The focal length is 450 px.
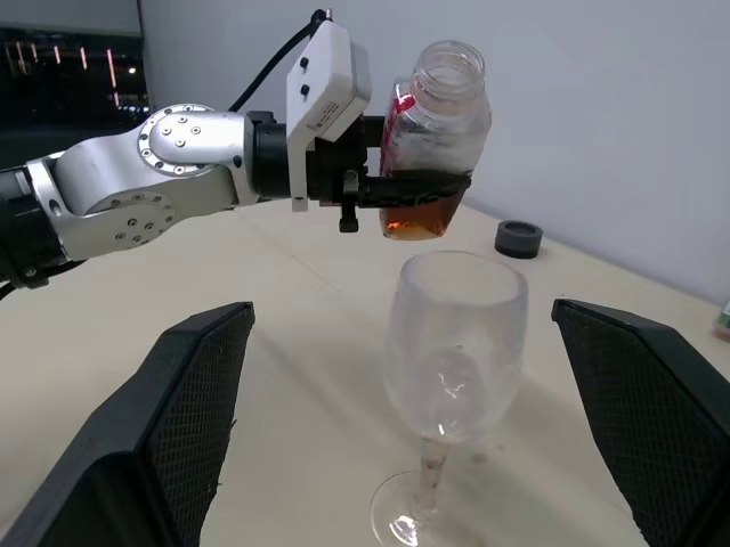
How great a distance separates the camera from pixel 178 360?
0.07m

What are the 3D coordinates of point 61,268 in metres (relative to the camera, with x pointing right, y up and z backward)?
(-0.182, 0.003, -0.267)

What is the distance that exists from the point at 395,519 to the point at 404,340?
5.47 inches

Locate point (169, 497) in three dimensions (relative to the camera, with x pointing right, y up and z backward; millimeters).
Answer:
(-27, -32, -62)

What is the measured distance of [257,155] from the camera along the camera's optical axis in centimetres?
26.4

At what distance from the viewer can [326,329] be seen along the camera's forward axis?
445mm

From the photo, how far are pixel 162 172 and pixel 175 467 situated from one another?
8.72 inches

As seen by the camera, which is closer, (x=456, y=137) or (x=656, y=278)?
(x=456, y=137)

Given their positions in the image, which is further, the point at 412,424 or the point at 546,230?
the point at 546,230

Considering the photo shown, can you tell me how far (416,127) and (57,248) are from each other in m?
0.22

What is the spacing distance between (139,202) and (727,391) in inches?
10.48

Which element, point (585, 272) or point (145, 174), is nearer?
point (145, 174)

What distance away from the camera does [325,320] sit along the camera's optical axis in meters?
0.46

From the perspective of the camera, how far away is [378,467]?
0.31 metres

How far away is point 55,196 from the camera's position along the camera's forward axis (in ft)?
0.80

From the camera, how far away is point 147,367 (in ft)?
0.23

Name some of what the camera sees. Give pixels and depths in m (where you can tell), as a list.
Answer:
- reddish-brown drink (416, 217): 0.306 m
- bottle (434, 138): 0.251 m
- small dark ring (519, 238)

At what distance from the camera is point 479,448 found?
0.33 meters
